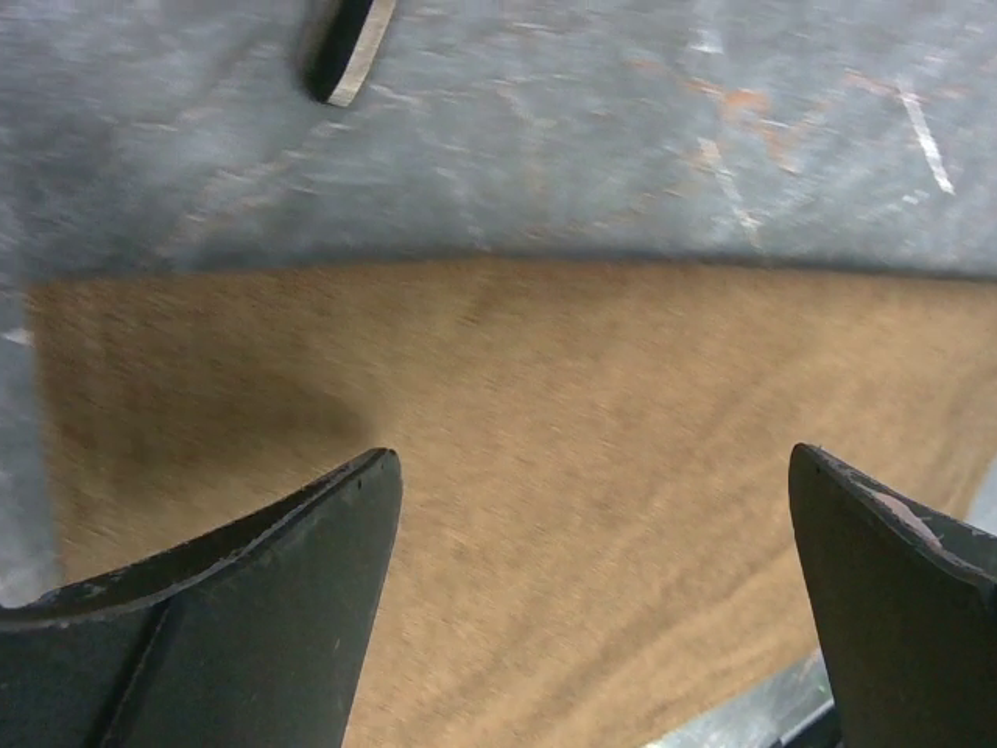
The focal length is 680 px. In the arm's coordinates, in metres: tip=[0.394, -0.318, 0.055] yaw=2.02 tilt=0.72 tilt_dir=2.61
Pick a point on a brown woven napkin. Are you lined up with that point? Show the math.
Brown woven napkin: pixel (591, 396)
Going straight down, the gripper lands at: (508, 393)
Gap right in the picture ≈ 0.026 m
Gap up in the picture ≈ -0.010 m
Picture right, in the arm's axes = (cos(yaw), sin(yaw)) = (cos(2.02), sin(2.02)) = (-0.434, 0.901)
Picture up, in the arm's axes = (-sin(yaw), cos(yaw)) = (-0.901, -0.434)
Move = gap right × picture right + gap up × picture up = 0.026 × (-0.434, 0.901) + (-0.010) × (-0.901, -0.434) = (-0.002, 0.028) m
Goal = tip + move = (0.394, -0.318) + (-0.002, 0.028) = (0.392, -0.290) m
Length of the move = √((-0.002)² + 0.028²) = 0.028 m
Lined up (within 0.02 m)? 0.028 ≥ 0.02, so no
